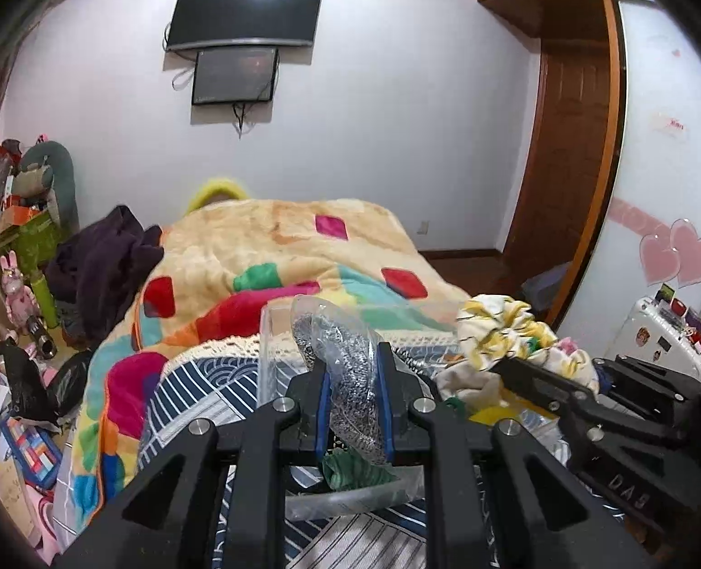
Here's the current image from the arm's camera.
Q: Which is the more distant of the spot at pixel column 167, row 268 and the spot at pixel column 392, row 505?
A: spot at pixel column 167, row 268
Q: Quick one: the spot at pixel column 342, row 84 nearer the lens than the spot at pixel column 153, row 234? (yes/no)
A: No
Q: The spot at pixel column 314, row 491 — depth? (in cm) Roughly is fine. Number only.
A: 16
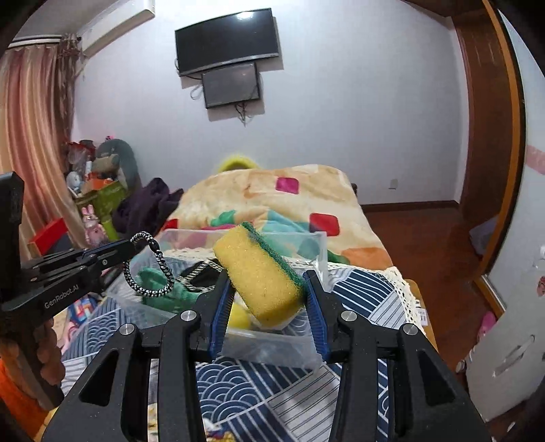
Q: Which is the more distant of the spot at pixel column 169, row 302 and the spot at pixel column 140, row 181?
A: spot at pixel column 140, row 181
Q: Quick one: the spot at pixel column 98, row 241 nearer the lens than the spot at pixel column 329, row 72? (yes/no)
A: Yes
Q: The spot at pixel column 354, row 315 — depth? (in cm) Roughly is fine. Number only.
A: 7
